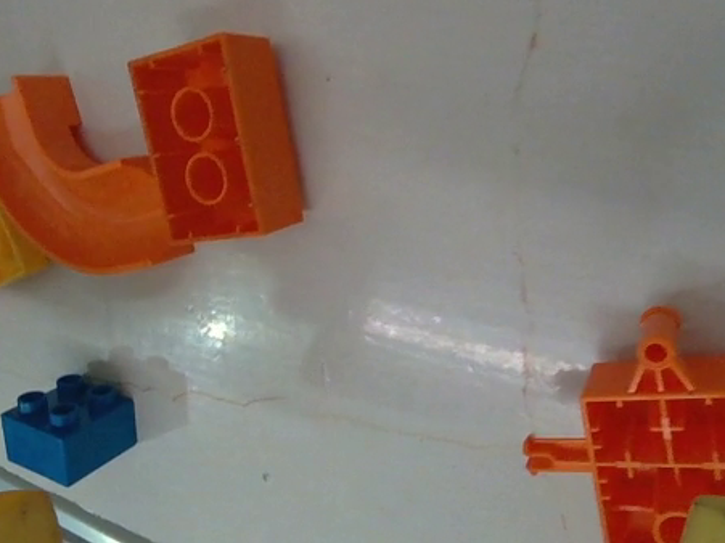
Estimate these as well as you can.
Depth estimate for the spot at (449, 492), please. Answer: Approximately 177 mm.
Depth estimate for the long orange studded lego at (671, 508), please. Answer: Approximately 127 mm.
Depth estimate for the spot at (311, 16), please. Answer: Approximately 161 mm.
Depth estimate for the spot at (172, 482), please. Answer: Approximately 231 mm.
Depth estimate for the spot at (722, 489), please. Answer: Approximately 123 mm.
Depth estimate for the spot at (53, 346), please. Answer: Approximately 242 mm.
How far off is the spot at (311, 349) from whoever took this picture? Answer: Somewhere near 186 mm.
